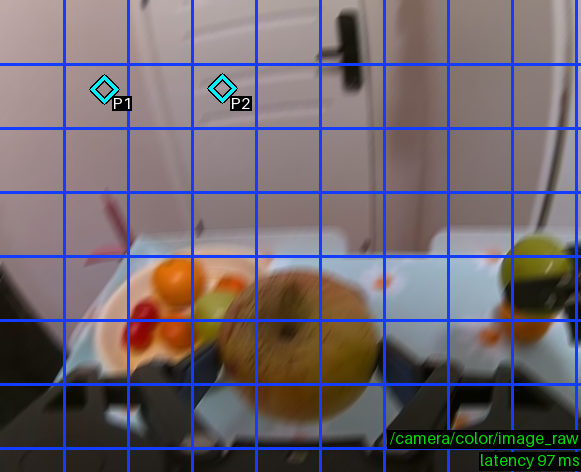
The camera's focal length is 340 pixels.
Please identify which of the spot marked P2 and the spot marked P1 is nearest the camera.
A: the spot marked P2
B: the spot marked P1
B
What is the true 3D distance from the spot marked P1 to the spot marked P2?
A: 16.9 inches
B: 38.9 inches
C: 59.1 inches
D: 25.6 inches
A
